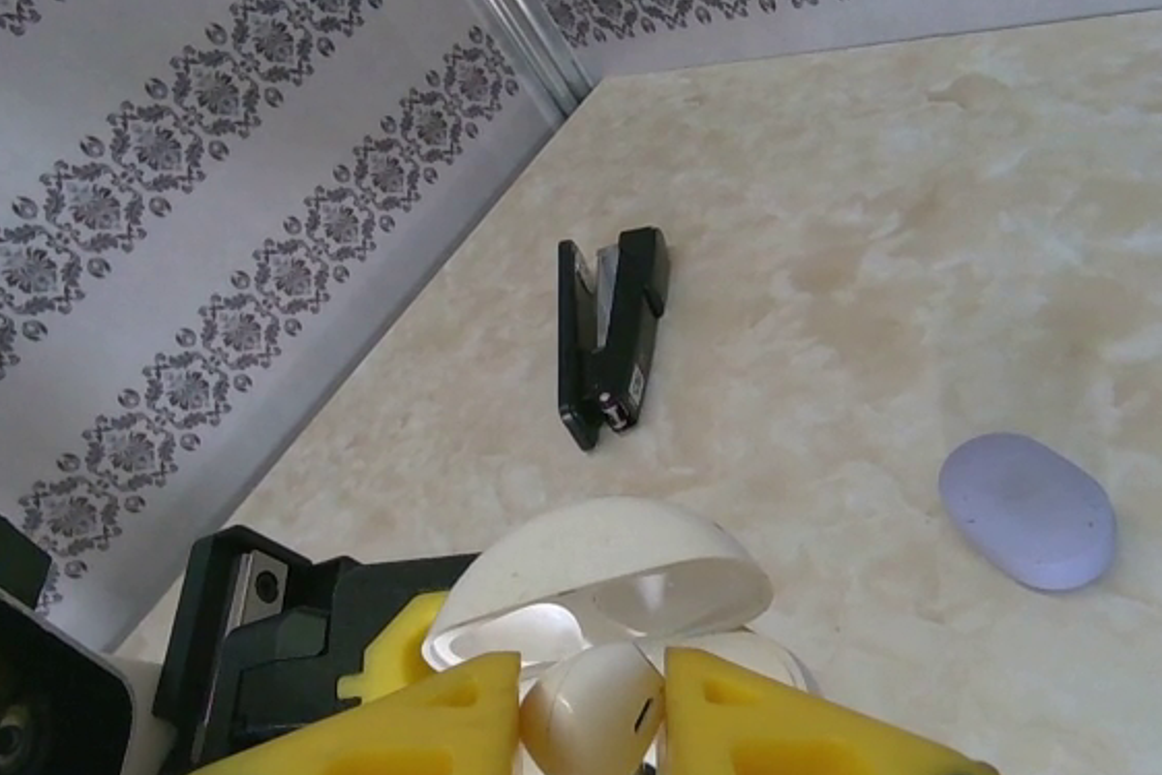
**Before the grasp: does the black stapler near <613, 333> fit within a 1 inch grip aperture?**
No.

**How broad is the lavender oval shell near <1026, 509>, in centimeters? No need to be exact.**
Approximately 4 centimeters.

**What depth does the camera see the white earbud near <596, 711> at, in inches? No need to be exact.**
Approximately 3 inches.

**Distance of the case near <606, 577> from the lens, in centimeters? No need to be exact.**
Approximately 10 centimeters.

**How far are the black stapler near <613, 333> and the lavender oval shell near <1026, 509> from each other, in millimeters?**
Approximately 235 millimeters.

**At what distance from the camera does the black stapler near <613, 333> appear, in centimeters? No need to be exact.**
Approximately 45 centimeters.

